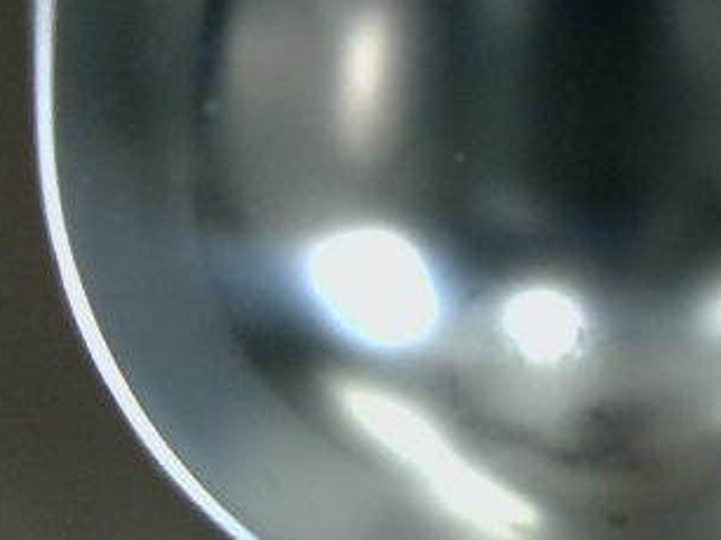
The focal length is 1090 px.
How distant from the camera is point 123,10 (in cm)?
13.0

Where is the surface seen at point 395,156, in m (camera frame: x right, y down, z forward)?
(0.004, -0.013, 0.129)

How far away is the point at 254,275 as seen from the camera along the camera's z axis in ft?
0.426

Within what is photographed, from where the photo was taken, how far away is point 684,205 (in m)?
0.125

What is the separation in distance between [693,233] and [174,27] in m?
0.065

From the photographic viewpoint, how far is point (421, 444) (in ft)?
0.405

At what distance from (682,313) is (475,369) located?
25mm

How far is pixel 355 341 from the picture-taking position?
0.128m

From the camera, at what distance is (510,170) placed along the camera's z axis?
12.7 cm

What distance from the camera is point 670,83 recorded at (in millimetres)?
124

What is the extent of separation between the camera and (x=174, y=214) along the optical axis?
13.0 cm

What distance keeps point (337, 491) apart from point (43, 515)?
0.206ft

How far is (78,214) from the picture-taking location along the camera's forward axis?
0.419 feet

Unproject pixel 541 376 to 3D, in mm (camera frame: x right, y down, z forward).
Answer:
(21, 12, 125)

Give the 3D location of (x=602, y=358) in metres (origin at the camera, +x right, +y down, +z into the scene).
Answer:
(0.028, 0.010, 0.124)

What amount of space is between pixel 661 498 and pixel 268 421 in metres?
0.045

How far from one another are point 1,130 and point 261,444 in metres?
0.055

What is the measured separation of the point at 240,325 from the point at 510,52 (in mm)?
45
